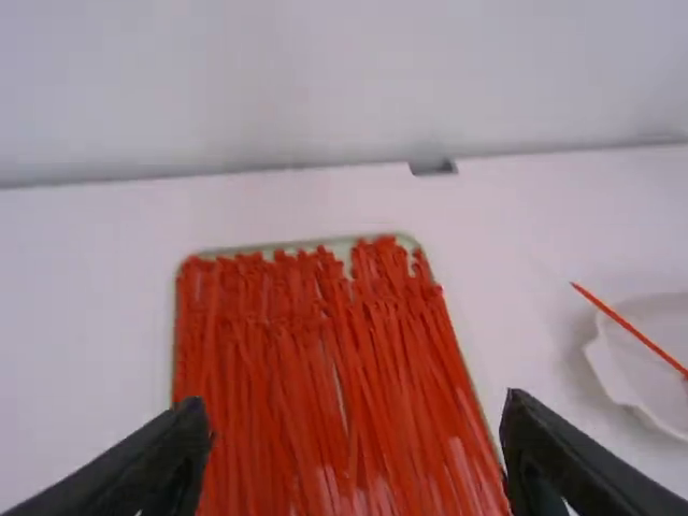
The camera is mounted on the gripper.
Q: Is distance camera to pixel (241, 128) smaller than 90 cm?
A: yes
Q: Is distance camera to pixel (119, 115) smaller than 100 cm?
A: yes
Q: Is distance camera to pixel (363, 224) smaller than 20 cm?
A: no
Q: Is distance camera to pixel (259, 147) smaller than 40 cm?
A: no
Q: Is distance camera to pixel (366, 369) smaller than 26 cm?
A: no
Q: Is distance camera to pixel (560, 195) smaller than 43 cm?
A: no
